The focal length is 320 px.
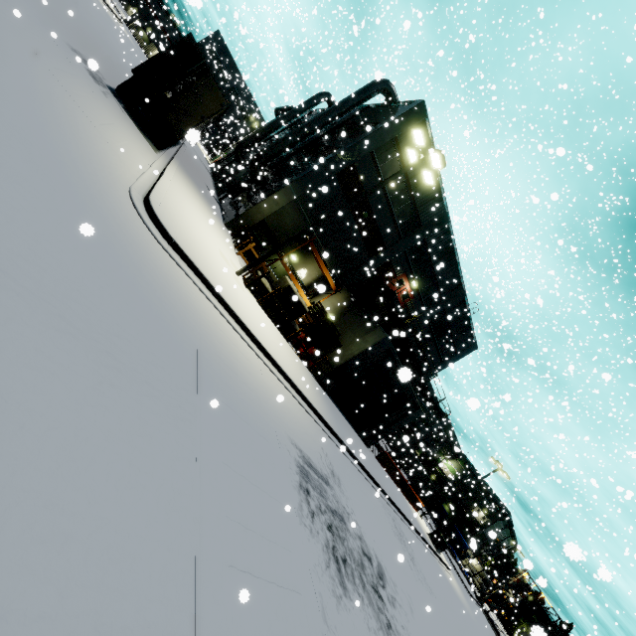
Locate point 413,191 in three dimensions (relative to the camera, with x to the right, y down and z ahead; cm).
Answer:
(702, -928, 2328)

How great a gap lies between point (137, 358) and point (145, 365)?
0.15 metres

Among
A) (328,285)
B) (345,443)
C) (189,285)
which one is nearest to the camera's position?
(189,285)

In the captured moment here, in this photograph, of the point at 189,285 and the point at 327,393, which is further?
the point at 327,393

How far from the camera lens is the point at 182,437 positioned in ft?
14.1

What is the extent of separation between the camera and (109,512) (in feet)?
9.04

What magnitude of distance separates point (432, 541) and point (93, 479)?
1358 inches

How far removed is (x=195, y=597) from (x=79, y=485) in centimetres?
181

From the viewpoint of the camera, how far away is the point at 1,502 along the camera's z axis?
2.11 metres

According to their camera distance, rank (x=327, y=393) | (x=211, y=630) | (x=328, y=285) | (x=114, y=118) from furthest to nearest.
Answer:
(x=328, y=285)
(x=327, y=393)
(x=114, y=118)
(x=211, y=630)

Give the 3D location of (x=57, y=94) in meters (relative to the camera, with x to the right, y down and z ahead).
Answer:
(-5.93, -5.07, 7.23)

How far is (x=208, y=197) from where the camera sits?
20.8 metres

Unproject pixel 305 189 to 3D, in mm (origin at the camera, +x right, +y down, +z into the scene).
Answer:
(-808, -8372, 20688)

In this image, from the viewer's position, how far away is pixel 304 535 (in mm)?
6074

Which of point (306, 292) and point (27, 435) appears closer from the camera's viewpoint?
point (27, 435)

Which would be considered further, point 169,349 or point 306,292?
point 306,292

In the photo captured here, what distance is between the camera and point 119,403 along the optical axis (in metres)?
3.60

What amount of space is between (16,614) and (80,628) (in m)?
0.45

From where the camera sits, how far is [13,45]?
6559 millimetres

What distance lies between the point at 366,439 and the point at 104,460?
2231 centimetres

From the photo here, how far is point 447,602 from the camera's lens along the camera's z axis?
18.5 m

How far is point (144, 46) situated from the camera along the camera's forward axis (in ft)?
204

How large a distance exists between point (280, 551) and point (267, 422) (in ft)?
9.99
